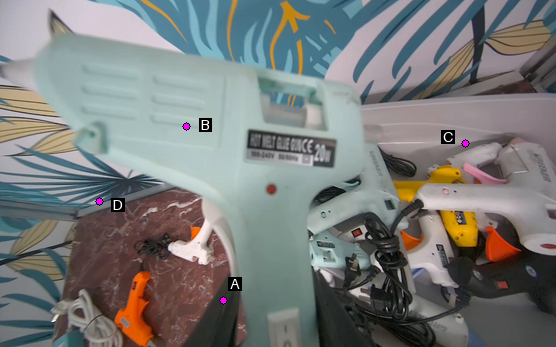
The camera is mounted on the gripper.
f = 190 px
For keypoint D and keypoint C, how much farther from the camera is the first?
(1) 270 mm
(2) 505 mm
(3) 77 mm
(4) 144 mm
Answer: 1
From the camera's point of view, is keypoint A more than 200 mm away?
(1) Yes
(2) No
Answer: 2
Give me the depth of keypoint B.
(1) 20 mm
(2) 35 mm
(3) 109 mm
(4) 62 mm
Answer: 4
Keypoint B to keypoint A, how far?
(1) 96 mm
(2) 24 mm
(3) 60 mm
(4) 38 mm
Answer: 3
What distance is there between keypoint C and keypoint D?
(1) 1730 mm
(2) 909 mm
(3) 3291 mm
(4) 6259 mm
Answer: 2
